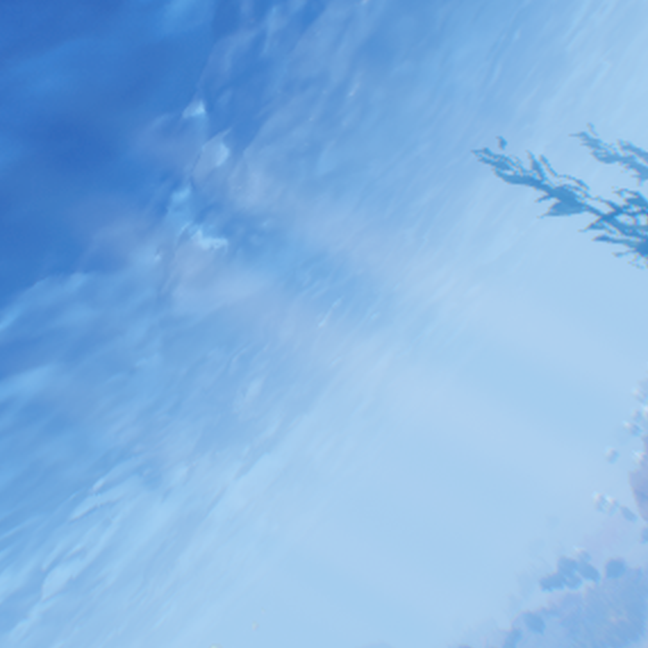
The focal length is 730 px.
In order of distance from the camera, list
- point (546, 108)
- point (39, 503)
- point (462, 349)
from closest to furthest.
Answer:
point (39, 503), point (546, 108), point (462, 349)

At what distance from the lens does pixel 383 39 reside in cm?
1797

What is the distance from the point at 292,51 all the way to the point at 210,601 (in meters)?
51.2

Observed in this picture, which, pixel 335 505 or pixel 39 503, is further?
pixel 335 505

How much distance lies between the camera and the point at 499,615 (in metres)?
43.1

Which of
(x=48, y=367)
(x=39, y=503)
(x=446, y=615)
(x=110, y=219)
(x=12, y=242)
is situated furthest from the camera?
(x=446, y=615)

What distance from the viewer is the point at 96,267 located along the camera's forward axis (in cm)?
1482

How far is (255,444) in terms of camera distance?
120ft

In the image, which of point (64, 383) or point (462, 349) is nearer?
point (64, 383)

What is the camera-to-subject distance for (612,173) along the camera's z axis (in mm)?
78810

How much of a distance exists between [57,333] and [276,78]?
7312 millimetres

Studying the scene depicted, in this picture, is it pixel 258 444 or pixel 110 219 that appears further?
pixel 258 444

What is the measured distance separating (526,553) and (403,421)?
27215 mm

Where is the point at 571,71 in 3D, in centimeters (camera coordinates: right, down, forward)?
(1183, -1238, 3599)

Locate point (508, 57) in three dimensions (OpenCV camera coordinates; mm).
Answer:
(6721, -9885, 26917)

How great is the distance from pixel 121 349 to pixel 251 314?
6.39 metres

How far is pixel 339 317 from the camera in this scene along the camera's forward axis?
3300cm

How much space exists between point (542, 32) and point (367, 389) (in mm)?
27746

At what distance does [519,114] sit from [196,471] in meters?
21.1

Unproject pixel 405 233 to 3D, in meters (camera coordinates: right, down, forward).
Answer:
(3.36, -4.10, 32.17)

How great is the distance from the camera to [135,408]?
71.5 ft

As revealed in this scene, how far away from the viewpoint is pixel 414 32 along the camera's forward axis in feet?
62.9

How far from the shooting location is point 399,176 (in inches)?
1036
